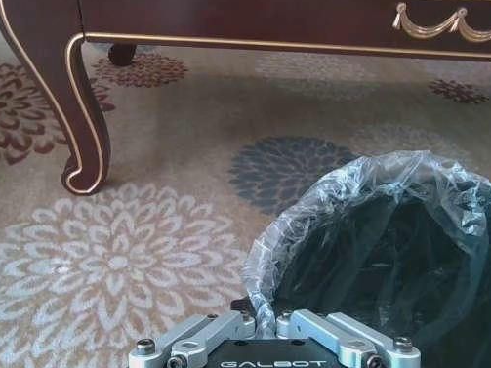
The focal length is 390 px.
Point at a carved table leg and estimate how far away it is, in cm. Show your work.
Location: (120, 52)
Endpoints: (108, 55), (134, 55)
Size in pixels = 134 - 108 = 26 px
Physical size ≈ 8.3 cm
Depth = focal length * physical size / size in pixels = 390 * 8.3 / 26 = 124.5 cm
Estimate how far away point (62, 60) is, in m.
0.607
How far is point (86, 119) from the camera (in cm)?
68.1
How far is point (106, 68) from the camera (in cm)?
125.8
